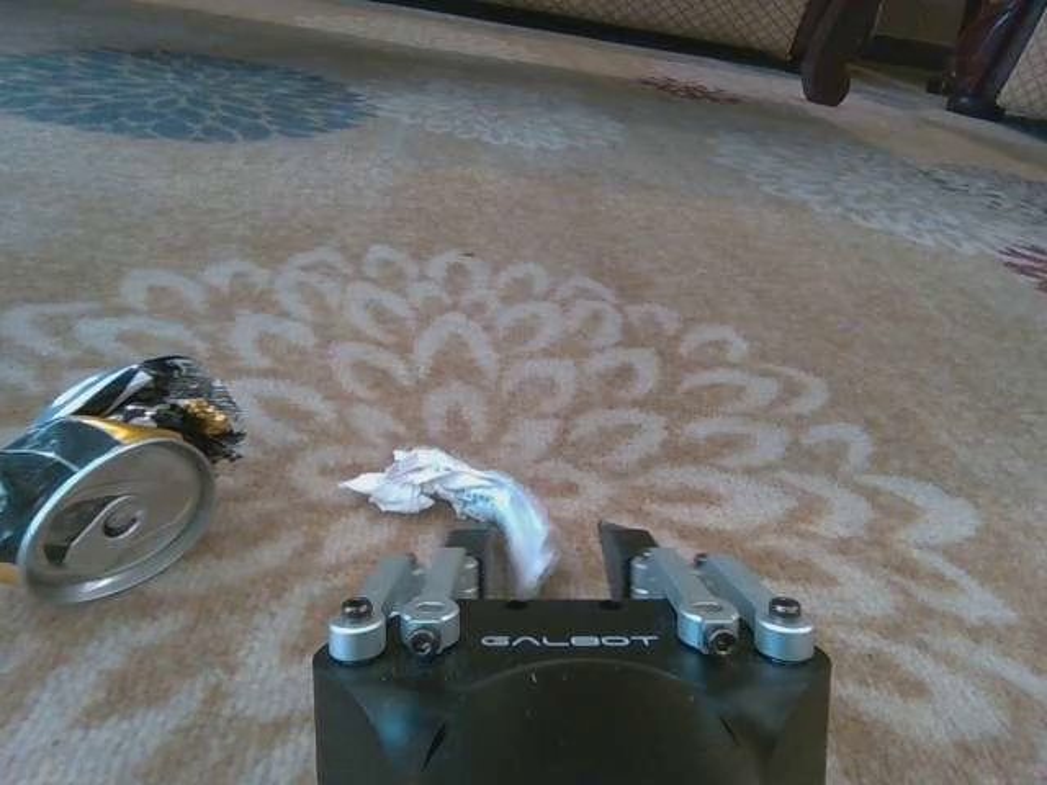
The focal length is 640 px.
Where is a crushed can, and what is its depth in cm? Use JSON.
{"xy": [107, 491], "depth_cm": 16.6}
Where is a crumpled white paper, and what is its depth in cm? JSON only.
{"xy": [450, 491], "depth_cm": 23.5}
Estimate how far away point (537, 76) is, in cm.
103.6
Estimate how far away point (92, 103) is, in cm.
57.0
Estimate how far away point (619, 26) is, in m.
1.624
